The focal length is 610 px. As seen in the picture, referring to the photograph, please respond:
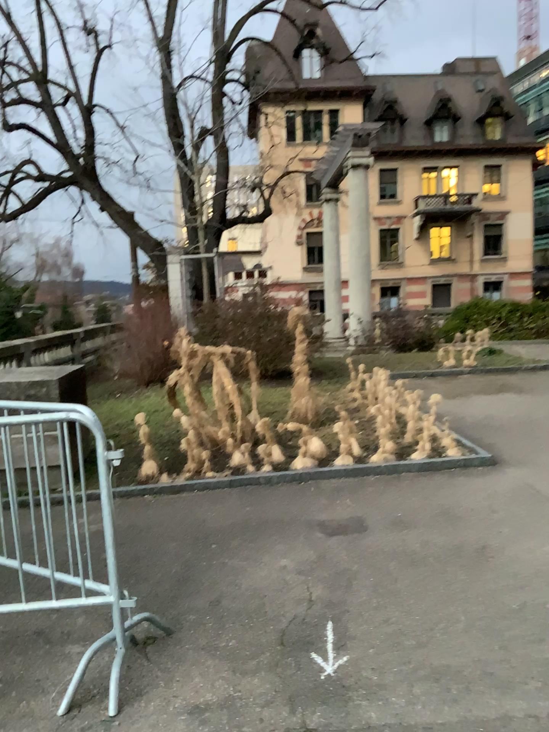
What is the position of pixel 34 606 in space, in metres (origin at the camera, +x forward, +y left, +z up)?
(2.50, 0.98, -1.02)

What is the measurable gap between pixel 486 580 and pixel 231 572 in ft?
4.51

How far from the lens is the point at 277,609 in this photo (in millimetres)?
3006

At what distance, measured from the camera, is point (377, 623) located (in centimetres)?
280

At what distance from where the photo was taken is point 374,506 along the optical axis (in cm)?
446

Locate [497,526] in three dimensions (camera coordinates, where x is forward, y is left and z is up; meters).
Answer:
(3.83, -1.41, -1.06)

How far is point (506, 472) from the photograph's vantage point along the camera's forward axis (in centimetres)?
499

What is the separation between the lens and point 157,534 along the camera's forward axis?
13.4 ft

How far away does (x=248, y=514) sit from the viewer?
441 centimetres

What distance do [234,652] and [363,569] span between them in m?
1.00

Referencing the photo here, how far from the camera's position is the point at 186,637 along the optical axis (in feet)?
9.16

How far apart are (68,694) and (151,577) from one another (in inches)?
40.8

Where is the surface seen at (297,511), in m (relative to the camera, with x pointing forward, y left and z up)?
(4.43, -0.18, -1.12)

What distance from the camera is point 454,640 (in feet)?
8.54

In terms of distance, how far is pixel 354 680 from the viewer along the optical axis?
2.40 metres
